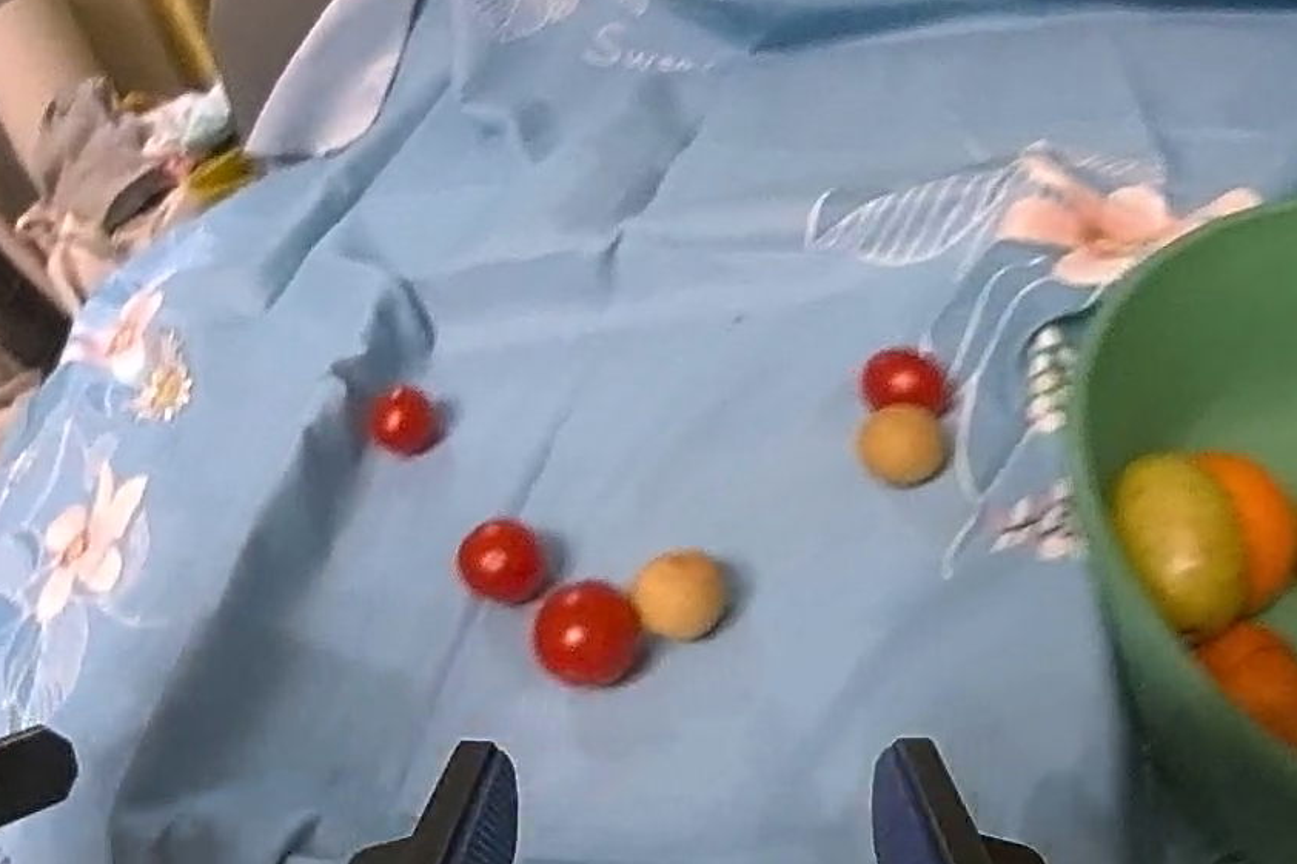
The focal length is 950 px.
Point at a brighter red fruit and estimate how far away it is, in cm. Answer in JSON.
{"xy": [583, 632], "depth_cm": 25.9}
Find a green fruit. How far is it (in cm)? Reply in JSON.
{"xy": [1172, 521], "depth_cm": 18.8}
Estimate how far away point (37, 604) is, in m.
0.37
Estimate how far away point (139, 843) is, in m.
0.23
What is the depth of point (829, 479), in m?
0.30
